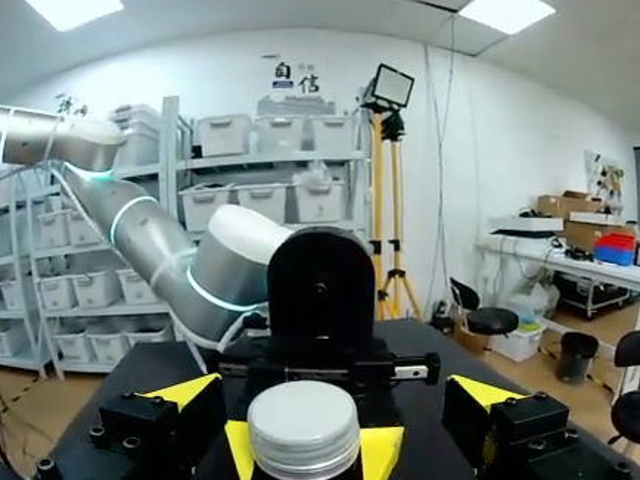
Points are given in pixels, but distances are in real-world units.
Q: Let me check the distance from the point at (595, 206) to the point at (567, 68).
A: 1.45 m
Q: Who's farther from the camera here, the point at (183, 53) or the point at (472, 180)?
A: the point at (472, 180)
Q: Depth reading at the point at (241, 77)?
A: 2.07 m
